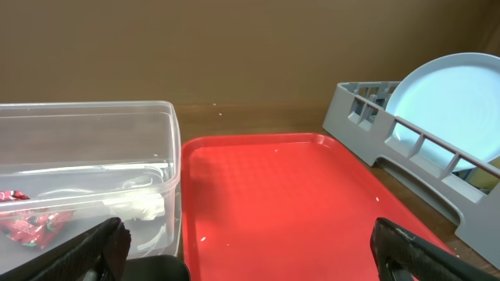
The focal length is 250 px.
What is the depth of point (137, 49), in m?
0.514
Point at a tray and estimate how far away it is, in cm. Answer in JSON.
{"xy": [282, 204], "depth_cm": 35.1}
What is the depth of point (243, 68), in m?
0.608
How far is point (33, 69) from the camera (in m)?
0.475
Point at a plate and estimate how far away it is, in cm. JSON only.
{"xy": [452, 101], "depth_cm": 40.2}
